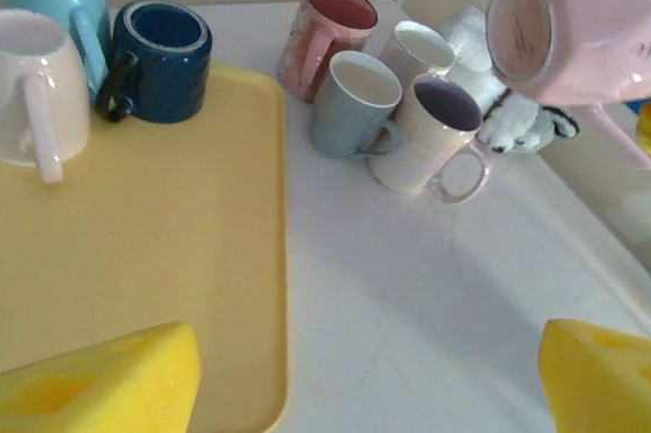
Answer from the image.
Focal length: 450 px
> If this photo were placed immediately to the left of another photo, would the white mug near x=42, y=97 be closer to the join than to this photo's outer edge?
no
> Which direction, as seen by the camera, would carry the pink mug near x=311, y=46 away from the white mug near x=42, y=97 rather than toward it: left or right?
right
